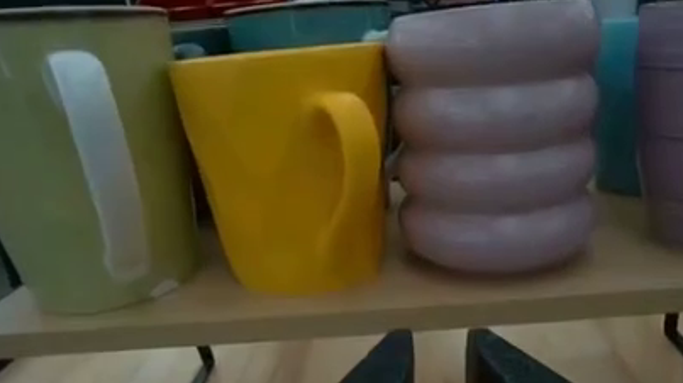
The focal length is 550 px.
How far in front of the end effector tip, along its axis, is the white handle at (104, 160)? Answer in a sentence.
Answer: Ignoring sideways offset, the white handle at (104, 160) is ahead of the fingertips along the approach axis by 10.3 cm.
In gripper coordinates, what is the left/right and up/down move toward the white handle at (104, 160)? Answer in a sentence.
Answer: Aligning the claw with the white handle at (104, 160) in the end effector's frame takes 11.8 cm to the left and 2.2 cm up.
